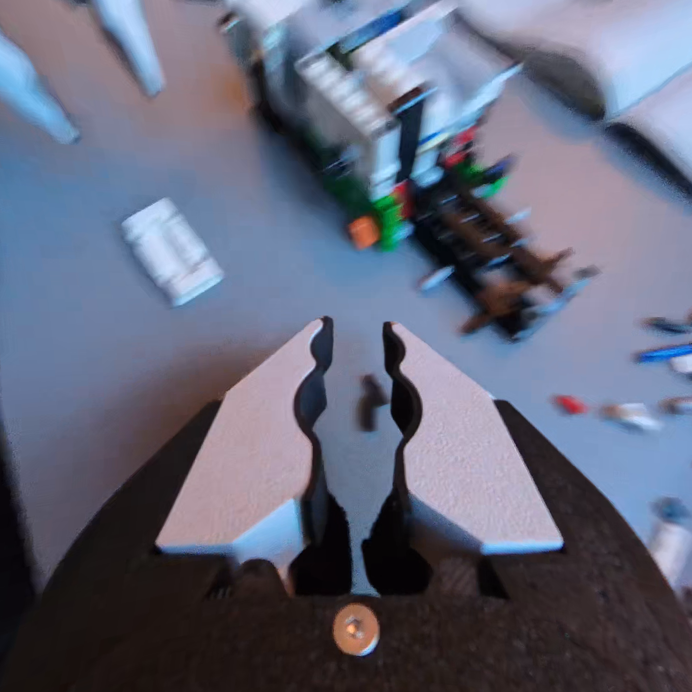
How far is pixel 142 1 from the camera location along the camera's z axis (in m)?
0.283

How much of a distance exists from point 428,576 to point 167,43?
0.347 metres

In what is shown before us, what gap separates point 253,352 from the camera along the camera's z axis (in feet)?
0.614

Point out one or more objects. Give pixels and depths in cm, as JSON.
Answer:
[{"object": "small dark pin", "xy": [371, 402], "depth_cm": 17.6}]

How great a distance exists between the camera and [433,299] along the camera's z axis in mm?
195

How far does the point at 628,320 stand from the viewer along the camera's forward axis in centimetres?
18.7

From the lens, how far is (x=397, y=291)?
0.647ft

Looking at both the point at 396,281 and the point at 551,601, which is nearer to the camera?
the point at 551,601

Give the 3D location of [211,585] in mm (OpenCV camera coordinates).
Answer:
(-20, 37, 58)

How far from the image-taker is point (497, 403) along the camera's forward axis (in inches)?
3.59

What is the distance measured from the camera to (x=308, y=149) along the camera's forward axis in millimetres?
213

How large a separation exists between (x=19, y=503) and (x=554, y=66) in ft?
1.191

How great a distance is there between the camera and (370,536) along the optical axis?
0.155 meters

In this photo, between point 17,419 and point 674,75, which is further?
point 674,75

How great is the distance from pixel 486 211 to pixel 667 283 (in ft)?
0.344

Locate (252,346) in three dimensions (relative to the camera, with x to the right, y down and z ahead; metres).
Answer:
(-0.044, 0.001, 0.188)

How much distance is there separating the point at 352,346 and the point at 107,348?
11.7 cm

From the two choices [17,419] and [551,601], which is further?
[17,419]
